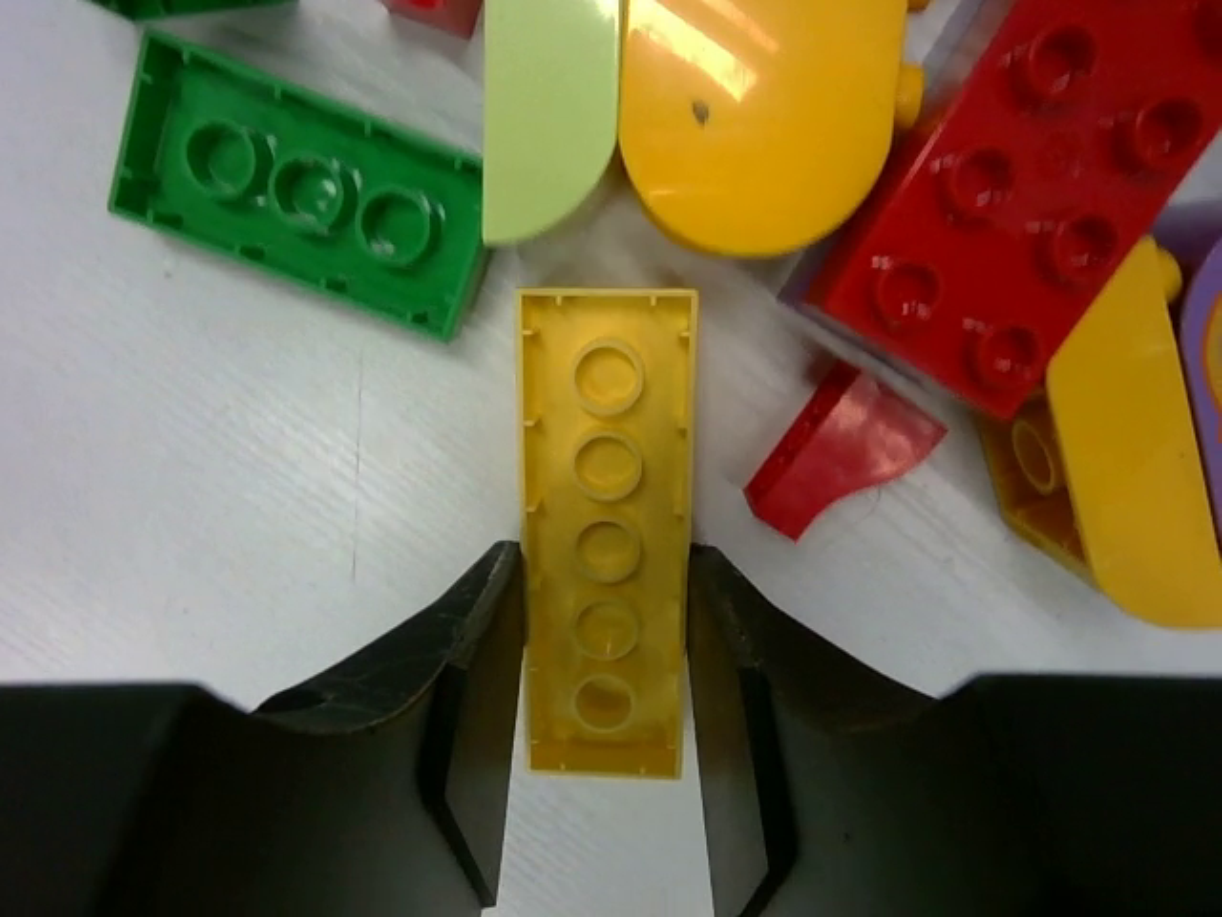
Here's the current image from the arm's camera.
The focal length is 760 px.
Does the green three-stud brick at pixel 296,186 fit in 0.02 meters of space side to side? No.
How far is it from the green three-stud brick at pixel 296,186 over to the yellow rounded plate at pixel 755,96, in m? It comes to 0.081 meters.
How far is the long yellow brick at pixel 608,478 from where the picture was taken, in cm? Roughly 13.7 centimeters.
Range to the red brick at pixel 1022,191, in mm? Around 96 millimeters.
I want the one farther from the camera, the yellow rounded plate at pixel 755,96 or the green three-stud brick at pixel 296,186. The green three-stud brick is further away.
